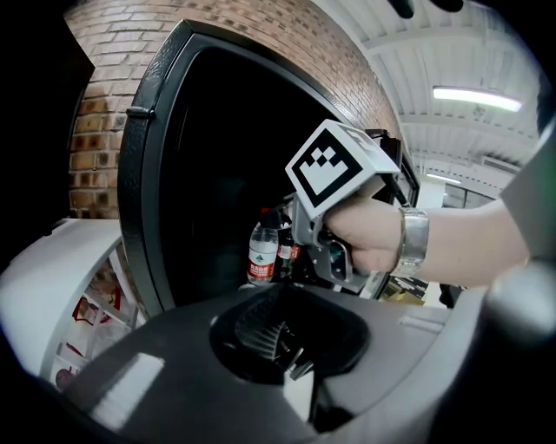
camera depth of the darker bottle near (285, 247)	288 mm
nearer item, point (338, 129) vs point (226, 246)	Point (338, 129)
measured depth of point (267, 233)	263 mm
